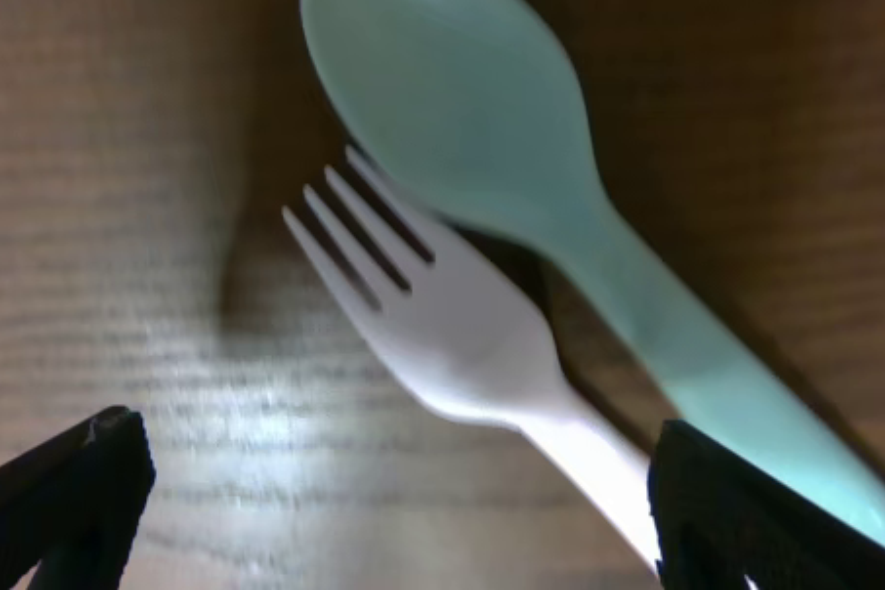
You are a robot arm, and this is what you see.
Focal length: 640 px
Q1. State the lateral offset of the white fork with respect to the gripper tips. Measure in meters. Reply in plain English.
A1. Just about 0.012 m right.

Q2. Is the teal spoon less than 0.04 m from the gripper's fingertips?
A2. No

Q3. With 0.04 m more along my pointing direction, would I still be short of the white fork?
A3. No

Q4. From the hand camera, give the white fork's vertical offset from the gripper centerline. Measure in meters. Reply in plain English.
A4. Move 0.009 m up.

